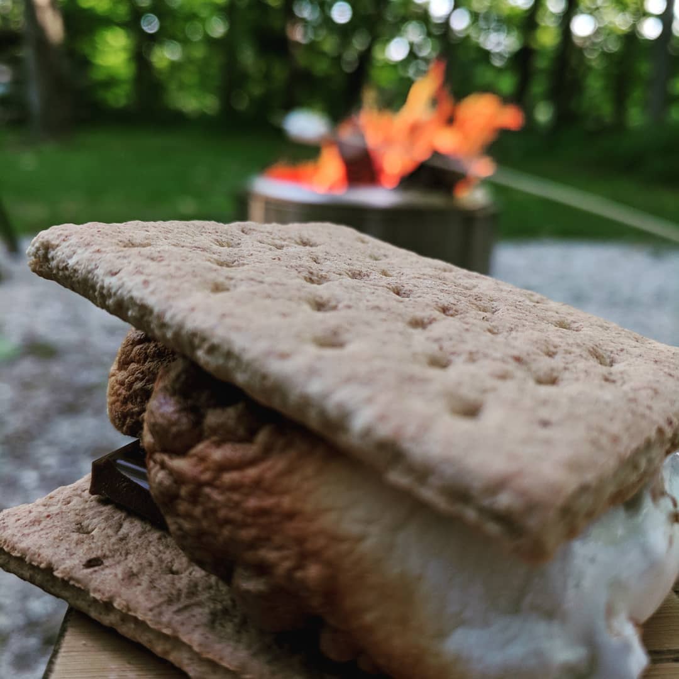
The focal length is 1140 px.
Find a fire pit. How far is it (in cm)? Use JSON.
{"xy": [400, 173], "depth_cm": 218.6}
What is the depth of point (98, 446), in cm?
187.5
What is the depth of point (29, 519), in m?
1.227
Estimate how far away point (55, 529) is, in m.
1.219
